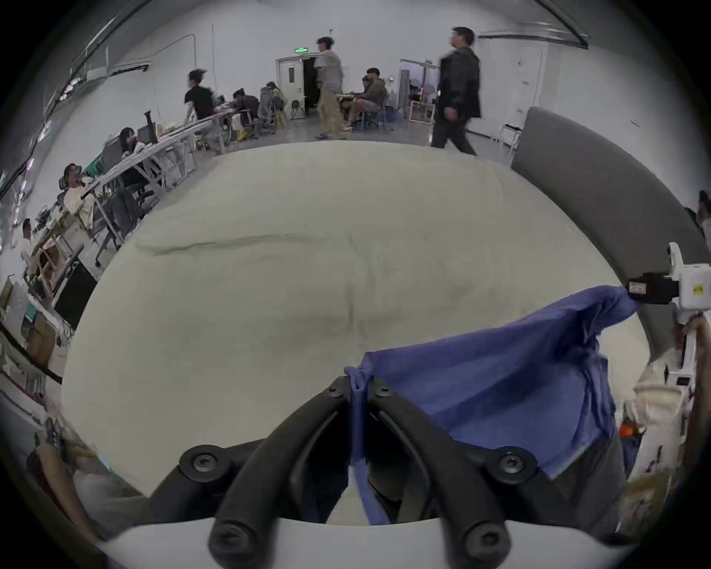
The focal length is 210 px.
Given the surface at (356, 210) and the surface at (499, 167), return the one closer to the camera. surface at (356, 210)
